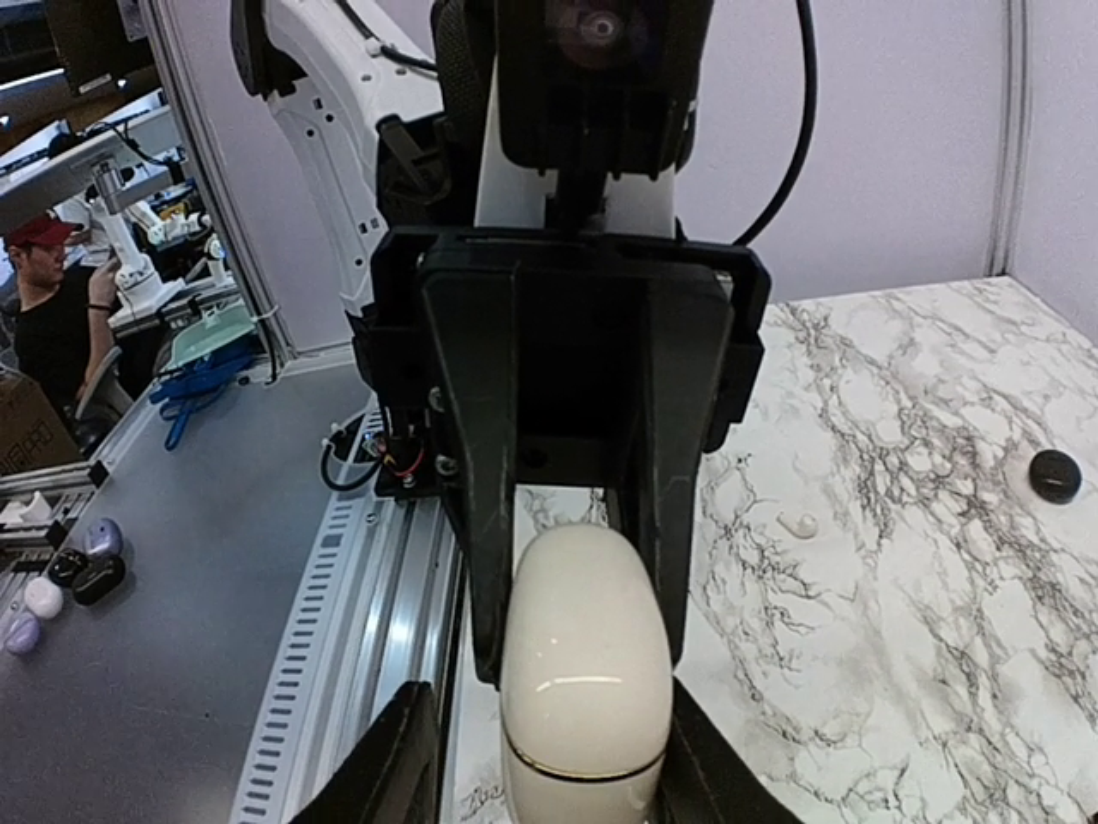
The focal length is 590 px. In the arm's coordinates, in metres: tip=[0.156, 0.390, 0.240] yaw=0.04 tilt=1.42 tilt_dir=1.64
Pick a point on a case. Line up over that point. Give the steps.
Case: pixel (585, 670)
Spot straight below the gripper: (540, 707)
Offset right in the image ~ 0.010 m
Offset up in the image ~ -0.010 m, ignoring height (the point only appears above the landing spot because of the viewpoint)
Image right, in the arm's axes = (cos(yaw), sin(yaw)) = (cos(0.04), sin(0.04)) = (0.999, 0.040)
Image up, in the arm's axes = (-sin(yaw), cos(yaw)) = (-0.040, 0.999)
Move = offset right * image right + offset up * image up = 0.010 * (0.999, 0.040) + (-0.010) * (-0.040, 0.999) = (0.010, -0.010) m
Target = tip + move = (0.156, 0.390) + (0.010, -0.010) = (0.166, 0.380) m
Length of the move = sqrt(0.010**2 + (-0.010)**2) = 0.014 m
Lined up already (within 0.02 m)? 0.014 < 0.02, so yes
